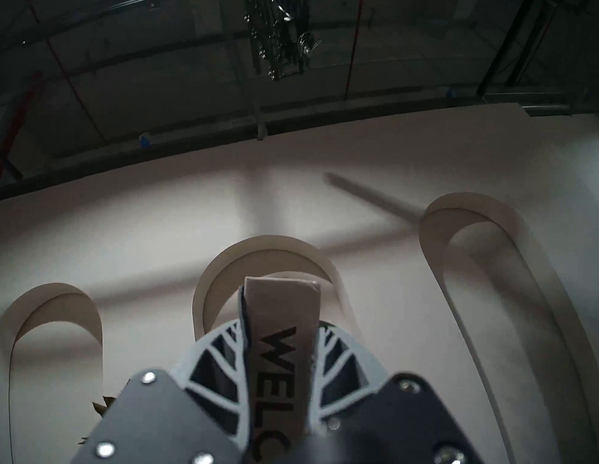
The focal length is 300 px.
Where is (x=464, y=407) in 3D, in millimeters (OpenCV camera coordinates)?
(766, 796, 1238)

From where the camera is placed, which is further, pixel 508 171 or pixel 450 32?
pixel 450 32

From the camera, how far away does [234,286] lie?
1723mm

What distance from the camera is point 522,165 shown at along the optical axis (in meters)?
2.026

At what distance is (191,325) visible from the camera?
1.406 metres

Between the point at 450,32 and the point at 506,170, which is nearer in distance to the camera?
the point at 506,170

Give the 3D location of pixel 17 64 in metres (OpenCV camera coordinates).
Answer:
(-3.000, -1.846, 2.393)

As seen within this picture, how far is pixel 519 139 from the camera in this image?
2173mm

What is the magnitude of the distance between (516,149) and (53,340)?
343.1cm

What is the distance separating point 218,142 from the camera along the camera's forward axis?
2081 millimetres

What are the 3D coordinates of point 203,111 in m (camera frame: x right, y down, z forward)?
(-1.228, -1.578, 3.705)

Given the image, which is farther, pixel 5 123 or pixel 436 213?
pixel 5 123

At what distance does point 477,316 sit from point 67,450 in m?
2.402

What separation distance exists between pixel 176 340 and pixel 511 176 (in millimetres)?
2358

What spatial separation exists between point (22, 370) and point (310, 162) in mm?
2249

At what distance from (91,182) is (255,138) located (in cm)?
119.8

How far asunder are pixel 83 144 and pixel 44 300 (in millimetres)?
2794

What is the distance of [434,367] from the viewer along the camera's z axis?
1332 millimetres

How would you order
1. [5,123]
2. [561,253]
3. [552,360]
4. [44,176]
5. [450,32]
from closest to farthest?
[552,360] → [561,253] → [44,176] → [5,123] → [450,32]

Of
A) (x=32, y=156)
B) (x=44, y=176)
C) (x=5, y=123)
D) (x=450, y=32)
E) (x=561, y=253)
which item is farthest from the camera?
(x=450, y=32)

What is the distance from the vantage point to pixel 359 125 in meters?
2.180

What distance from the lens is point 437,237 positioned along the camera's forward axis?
75.85 inches

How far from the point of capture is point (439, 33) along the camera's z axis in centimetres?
365.7
